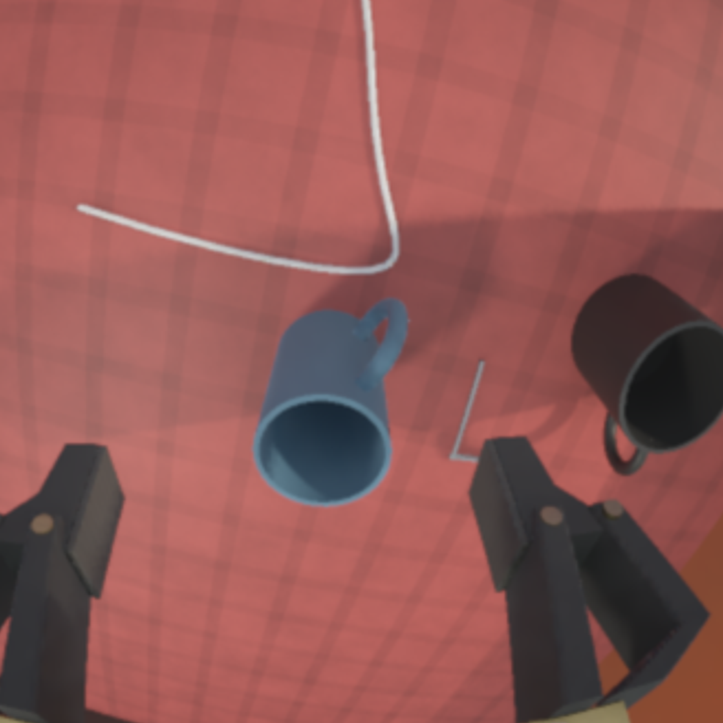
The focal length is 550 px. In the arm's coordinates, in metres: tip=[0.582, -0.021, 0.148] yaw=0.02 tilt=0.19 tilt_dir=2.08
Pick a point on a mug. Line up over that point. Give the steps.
Mug: pixel (329, 433)
Spot straight below the gripper: (326, 241)
Error right in the image ≈ 0.004 m
Error up in the image ≈ -0.108 m
Image right, in the arm's axes = (cos(yaw), sin(yaw)) = (cos(0.02), sin(0.02)) = (1.000, 0.020)
Image up, in the arm's axes = (-sin(yaw), cos(yaw)) = (-0.020, 1.000)
Move = error right × image right + error up × image up = 0.004 × (1.000, 0.020) + (-0.108) × (-0.020, 1.000) = (0.006, -0.108) m
Goal = tip + move = (0.582, -0.021) + (0.006, -0.108) = (0.588, -0.129) m
Distance to move = √(0.006² + (-0.108)²) = 0.108 m
Lined up before moving (within 0.02 m)? 0.108 ≥ 0.02, so no
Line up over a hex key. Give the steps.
Hex key: pixel (466, 415)
Spot straight below the gripper: (326, 241)
Error right in the image ≈ 0.097 m
Error up in the image ≈ -0.117 m
Image right, in the arm's axes = (cos(yaw), sin(yaw)) = (cos(0.02), sin(0.02)) = (1.000, 0.020)
Image up, in the arm's axes = (-sin(yaw), cos(yaw)) = (-0.020, 1.000)
Move = error right × image right + error up × image up = 0.097 × (1.000, 0.020) + (-0.117) × (-0.020, 1.000) = (0.099, -0.115) m
Goal = tip + move = (0.582, -0.021) + (0.099, -0.115) = (0.681, -0.136) m
Distance to move = √(0.099² + (-0.115)²) = 0.152 m
Lined up before moving (within 0.02 m)? 0.152 ≥ 0.02, so no
